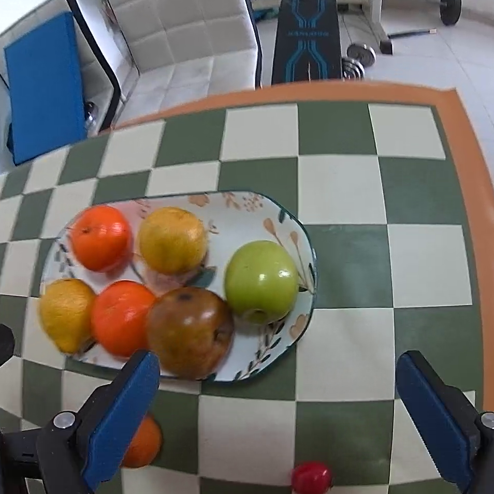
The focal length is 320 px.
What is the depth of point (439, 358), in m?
0.229
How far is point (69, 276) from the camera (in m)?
0.282
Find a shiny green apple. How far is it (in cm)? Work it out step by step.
Position in the image: (262, 280)
Edge pixels: (261, 240), (261, 324)
Size in pixels = 324 − 240 = 84 px
Actual size ≈ 5.8 cm
Depth = focal length × actual size / size in pixels = 320 × 5.8 / 84 = 22.1 cm
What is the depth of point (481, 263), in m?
0.246
